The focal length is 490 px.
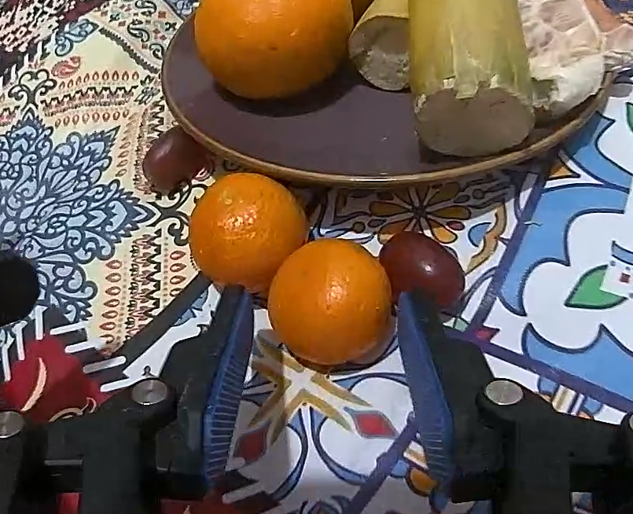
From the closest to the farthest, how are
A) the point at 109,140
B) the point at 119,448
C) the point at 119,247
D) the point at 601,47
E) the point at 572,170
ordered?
the point at 119,448 < the point at 601,47 < the point at 572,170 < the point at 119,247 < the point at 109,140

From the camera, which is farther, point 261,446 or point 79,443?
point 261,446

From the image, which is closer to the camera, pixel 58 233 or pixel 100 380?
pixel 100 380

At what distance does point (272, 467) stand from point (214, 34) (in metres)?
0.146

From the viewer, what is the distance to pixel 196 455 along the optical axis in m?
0.072

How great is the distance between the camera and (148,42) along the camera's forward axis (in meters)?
0.224

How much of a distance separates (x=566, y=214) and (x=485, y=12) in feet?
0.219

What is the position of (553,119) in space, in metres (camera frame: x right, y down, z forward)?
(0.076, -0.042, 0.138)

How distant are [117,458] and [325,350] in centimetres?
6.6

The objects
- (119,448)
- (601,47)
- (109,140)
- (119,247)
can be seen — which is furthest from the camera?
(109,140)

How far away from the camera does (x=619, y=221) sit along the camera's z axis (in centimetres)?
13.2

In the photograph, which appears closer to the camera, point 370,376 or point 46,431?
point 46,431

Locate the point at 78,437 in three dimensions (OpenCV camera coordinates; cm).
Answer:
(-4.0, 3.2, 7.2)

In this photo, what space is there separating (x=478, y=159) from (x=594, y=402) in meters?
0.078

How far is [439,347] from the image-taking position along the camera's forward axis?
3.77 inches

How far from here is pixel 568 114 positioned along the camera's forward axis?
138 mm

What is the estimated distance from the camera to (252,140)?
0.166 meters

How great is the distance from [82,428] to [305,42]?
0.461ft

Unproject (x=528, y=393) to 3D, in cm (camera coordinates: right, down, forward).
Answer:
(3.8, 2.6, 8.0)

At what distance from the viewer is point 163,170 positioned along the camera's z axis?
175 mm

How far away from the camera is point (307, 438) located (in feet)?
0.406

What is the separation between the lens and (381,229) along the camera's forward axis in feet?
0.512

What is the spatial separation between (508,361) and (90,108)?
0.206m
